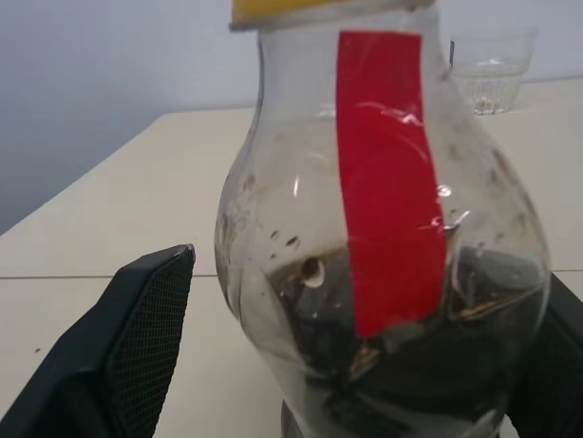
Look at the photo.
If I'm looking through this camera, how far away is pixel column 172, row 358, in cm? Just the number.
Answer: 8.1
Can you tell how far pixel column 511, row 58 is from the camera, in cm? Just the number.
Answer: 39.4
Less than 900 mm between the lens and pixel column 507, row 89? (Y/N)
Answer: Y
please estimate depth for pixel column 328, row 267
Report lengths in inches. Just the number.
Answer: 2.8
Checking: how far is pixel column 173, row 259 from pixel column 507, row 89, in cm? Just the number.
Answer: 43.0
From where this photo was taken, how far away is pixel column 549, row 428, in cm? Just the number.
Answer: 6.4
